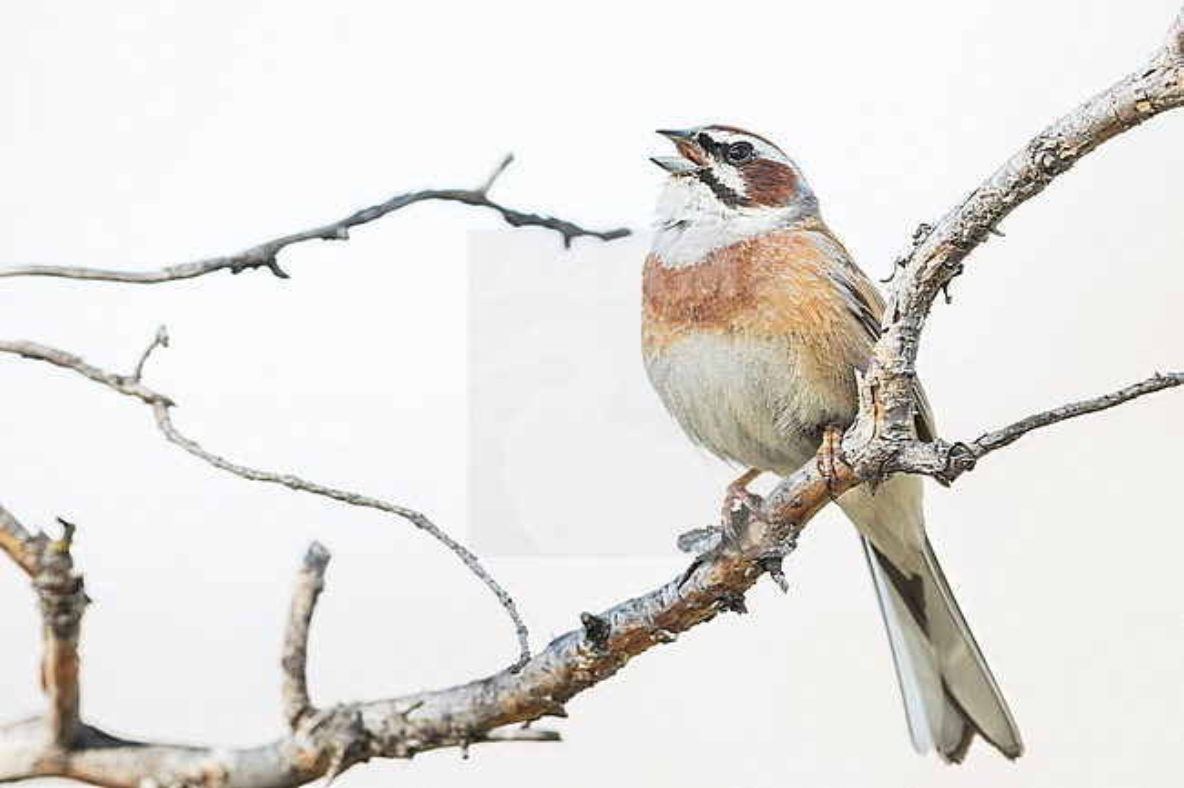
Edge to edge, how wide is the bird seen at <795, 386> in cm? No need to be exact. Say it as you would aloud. five centimetres
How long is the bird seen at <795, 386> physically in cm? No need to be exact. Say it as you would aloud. sixteen centimetres
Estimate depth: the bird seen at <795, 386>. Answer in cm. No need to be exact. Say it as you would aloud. forty-four centimetres
